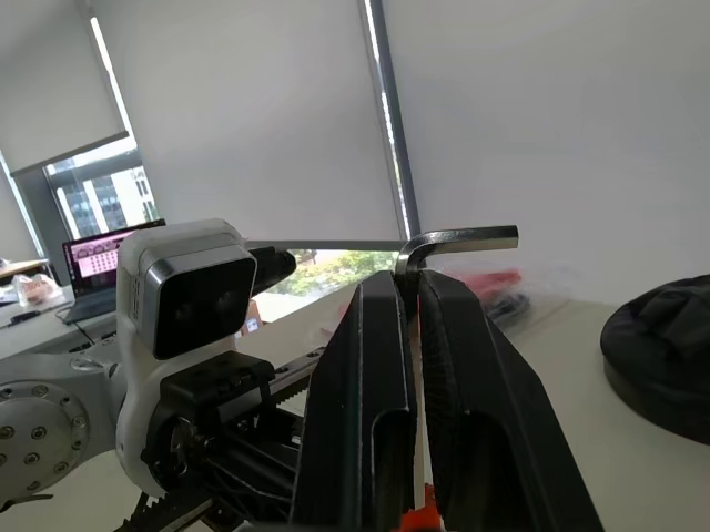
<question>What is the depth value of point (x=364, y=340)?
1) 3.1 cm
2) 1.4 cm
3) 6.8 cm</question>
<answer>3</answer>
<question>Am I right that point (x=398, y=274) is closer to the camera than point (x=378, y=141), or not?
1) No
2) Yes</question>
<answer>2</answer>
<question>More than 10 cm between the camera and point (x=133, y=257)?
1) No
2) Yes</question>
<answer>2</answer>
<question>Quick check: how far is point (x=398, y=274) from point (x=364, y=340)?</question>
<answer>3.0 cm</answer>
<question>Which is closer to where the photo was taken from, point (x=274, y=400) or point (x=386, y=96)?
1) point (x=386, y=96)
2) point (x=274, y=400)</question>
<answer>2</answer>
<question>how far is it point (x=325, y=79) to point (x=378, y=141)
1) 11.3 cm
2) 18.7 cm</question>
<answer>2</answer>
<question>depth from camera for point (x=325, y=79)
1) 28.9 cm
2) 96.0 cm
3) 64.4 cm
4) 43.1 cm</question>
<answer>2</answer>
